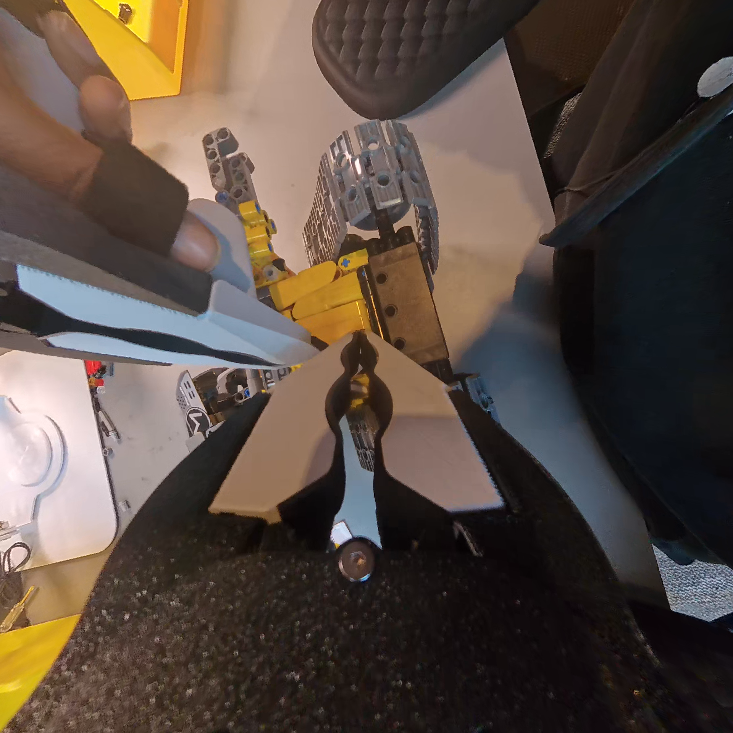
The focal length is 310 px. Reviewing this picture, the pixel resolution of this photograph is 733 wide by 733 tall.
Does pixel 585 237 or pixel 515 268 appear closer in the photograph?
pixel 585 237

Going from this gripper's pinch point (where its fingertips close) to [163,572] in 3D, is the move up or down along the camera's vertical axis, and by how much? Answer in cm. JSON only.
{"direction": "down", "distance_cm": 5.0}

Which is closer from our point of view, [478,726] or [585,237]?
[478,726]

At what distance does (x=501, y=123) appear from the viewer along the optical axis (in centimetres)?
23.7

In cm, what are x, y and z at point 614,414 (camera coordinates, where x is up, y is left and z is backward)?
(-3.0, -15.6, -19.4)

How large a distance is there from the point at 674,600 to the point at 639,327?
111.0 cm

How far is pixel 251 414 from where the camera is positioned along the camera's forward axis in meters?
0.09

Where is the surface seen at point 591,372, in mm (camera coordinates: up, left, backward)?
(-4, -148, -203)

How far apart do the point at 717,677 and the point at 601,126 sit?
1.069ft

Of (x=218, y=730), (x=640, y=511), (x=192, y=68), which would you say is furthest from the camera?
(x=192, y=68)

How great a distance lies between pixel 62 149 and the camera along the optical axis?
0.241ft

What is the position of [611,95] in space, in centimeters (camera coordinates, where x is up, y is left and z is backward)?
(13.9, -12.6, -15.8)

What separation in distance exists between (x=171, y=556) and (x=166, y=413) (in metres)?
0.28

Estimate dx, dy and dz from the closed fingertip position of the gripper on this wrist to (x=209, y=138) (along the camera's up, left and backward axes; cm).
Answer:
(9.9, 7.8, 0.0)

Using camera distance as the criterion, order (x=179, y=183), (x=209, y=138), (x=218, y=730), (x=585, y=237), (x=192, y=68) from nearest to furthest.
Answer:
(x=218, y=730), (x=179, y=183), (x=209, y=138), (x=585, y=237), (x=192, y=68)

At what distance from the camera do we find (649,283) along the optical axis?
0.490 feet

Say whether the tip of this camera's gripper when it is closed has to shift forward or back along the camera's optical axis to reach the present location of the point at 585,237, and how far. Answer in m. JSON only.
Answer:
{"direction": "forward", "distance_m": 0.030}

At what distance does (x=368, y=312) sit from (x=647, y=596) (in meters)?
0.27

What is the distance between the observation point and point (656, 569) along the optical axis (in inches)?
8.14

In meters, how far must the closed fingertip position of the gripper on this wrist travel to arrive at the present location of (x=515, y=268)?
0.15

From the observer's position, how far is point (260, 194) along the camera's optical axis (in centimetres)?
27.9

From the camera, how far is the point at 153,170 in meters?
0.09

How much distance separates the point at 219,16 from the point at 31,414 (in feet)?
1.43

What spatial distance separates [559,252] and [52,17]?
0.26 m

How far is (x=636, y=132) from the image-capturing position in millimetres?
135

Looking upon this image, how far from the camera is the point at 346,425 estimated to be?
0.26 metres

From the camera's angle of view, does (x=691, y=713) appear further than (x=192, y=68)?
No
